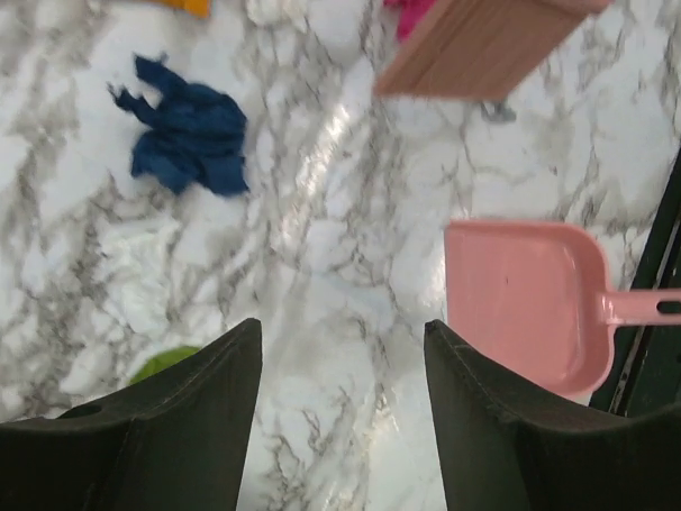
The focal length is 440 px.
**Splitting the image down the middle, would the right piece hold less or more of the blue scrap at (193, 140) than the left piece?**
Less

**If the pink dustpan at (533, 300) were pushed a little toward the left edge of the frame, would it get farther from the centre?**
No

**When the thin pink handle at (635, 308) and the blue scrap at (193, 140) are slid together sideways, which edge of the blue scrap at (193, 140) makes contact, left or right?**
Right

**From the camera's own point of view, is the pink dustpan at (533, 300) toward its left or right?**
Right

